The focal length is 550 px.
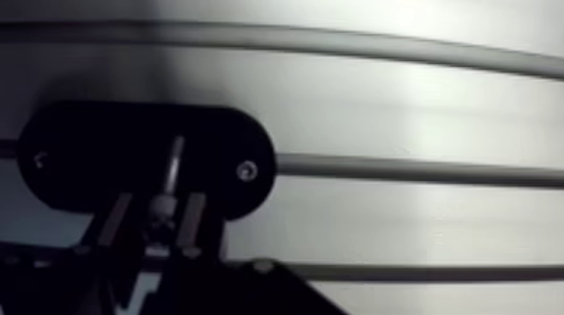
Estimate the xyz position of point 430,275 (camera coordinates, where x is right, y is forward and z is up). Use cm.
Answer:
(7.0, 24.6, -5.5)

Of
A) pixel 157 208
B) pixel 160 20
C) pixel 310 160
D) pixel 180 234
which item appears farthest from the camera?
pixel 310 160

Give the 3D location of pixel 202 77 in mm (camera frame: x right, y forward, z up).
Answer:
(-30, 206, 31)

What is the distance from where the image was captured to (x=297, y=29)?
8.12 inches

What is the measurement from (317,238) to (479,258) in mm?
78

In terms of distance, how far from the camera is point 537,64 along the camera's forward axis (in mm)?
215

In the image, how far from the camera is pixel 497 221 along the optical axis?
0.768 feet

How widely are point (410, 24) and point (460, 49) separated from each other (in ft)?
0.085

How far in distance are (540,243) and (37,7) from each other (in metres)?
0.245

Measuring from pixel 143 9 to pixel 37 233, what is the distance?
111 millimetres

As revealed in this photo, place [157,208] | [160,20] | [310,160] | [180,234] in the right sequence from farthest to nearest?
[310,160], [160,20], [157,208], [180,234]

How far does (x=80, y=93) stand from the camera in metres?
0.205

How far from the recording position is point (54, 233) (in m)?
0.226

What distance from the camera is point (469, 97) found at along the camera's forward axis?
0.214m

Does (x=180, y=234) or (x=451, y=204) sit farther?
(x=451, y=204)

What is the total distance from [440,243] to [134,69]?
0.150 m

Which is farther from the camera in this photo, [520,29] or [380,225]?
[380,225]

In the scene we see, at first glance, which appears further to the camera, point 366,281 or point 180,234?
point 366,281

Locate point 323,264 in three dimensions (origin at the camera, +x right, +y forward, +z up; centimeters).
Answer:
(1.9, 24.3, -4.8)

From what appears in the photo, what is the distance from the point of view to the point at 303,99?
0.693 feet

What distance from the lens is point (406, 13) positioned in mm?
200

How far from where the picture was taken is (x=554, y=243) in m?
0.240

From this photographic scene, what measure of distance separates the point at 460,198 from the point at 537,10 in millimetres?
87
